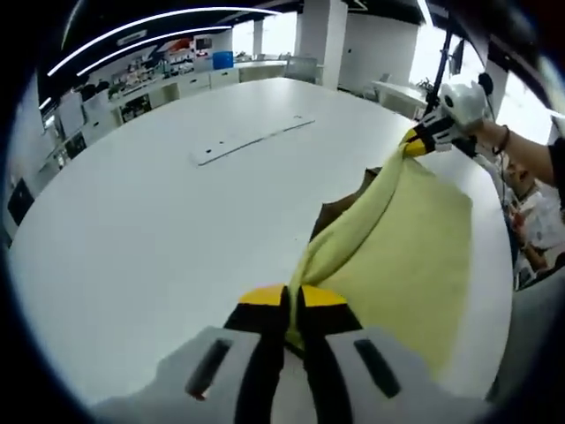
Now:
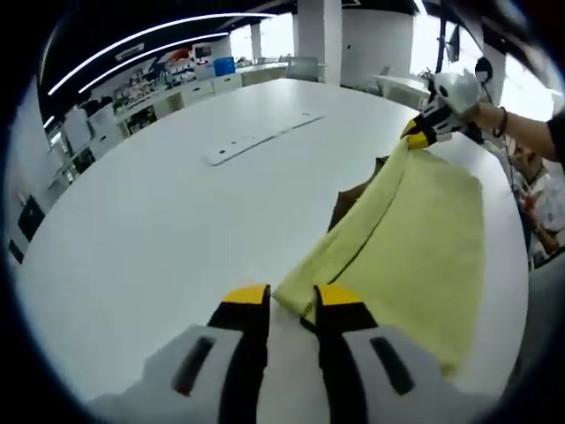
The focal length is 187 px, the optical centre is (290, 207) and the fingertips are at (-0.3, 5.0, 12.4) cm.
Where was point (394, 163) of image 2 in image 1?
[387, 174]
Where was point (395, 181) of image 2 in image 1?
[388, 192]
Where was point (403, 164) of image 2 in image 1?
[397, 175]
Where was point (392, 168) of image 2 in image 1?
[385, 178]
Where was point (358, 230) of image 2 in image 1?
[347, 240]
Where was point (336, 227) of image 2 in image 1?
[320, 237]
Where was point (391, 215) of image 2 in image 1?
[382, 226]
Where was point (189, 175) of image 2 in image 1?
[175, 173]
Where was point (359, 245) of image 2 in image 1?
[347, 255]
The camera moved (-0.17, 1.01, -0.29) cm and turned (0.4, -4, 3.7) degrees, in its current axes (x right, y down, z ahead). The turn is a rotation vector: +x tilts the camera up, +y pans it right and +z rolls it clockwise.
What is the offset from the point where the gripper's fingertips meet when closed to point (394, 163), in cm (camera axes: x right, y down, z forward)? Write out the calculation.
In image 1: (387, 174)
Lens distortion: too large to triangulate
Estimated depth ≈ 24.0 cm
Right of the camera ≈ 15.3 cm
Down from the camera ≈ -6.5 cm
From the fingertips = (right, down, depth) - fingertips = (15.3, -6.5, 24.0) - (-0.3, 5.0, 12.4) = (15.6, -11.5, 11.6) cm
Between the fingers? no
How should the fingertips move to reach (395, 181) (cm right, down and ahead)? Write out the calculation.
In image 1: (388, 192)
Lens distortion: too large to triangulate
Estimated depth ≈ 22.5 cm
Right of the camera ≈ 14.4 cm
Down from the camera ≈ -3.6 cm
From the fingertips = (right, down, depth) - fingertips = (14.4, -3.6, 22.5) - (-0.3, 5.0, 12.4) = (14.7, -8.6, 10.1) cm
Between the fingers? no
